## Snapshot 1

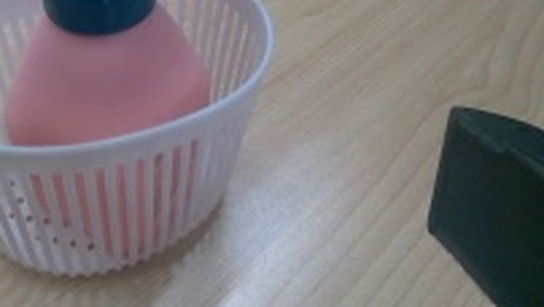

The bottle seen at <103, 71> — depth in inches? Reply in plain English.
7.2 inches.
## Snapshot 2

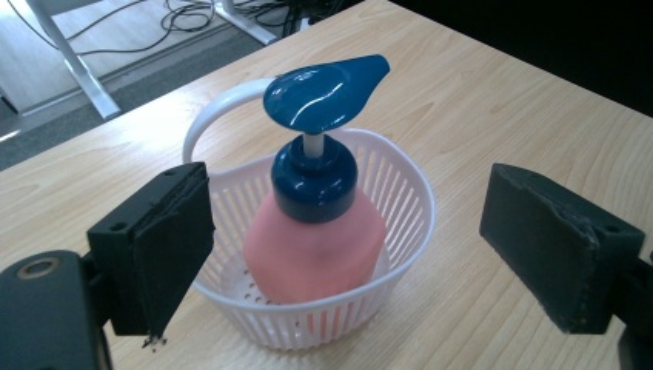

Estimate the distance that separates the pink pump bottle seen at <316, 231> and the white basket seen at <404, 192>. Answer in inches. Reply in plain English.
Close to 3.0 inches.
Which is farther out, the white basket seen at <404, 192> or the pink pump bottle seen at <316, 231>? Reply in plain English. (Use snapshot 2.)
I think the white basket.
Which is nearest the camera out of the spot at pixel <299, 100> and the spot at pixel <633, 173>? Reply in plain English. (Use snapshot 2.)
I'd say the spot at pixel <299, 100>.
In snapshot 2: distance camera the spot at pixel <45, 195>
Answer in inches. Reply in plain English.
About 11.6 inches from the camera.
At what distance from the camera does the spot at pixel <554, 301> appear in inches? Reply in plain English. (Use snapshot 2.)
I'd say 3.0 inches.
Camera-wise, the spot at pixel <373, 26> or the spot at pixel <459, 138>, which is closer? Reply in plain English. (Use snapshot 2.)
Looks like the spot at pixel <459, 138>.
